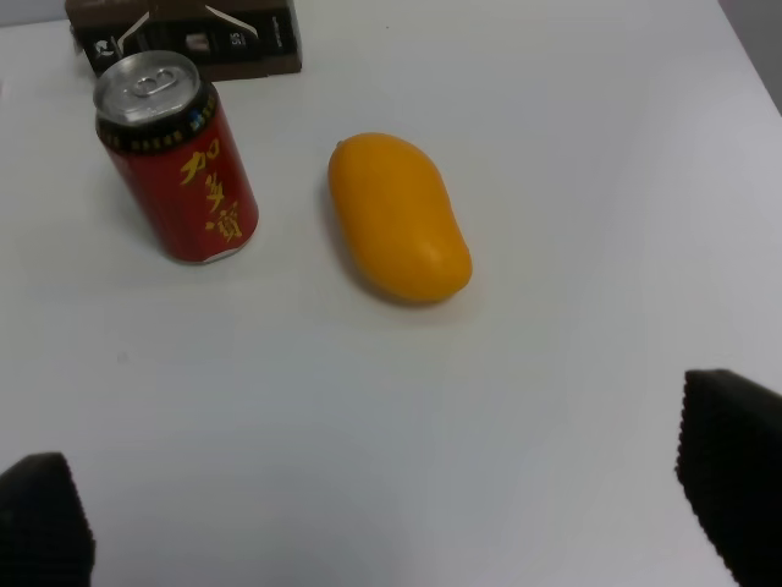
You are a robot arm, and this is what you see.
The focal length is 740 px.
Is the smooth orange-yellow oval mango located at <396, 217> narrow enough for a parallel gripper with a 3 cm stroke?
nope
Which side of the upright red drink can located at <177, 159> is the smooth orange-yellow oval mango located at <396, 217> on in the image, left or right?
right
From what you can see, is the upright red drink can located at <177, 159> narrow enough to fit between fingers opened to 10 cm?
yep
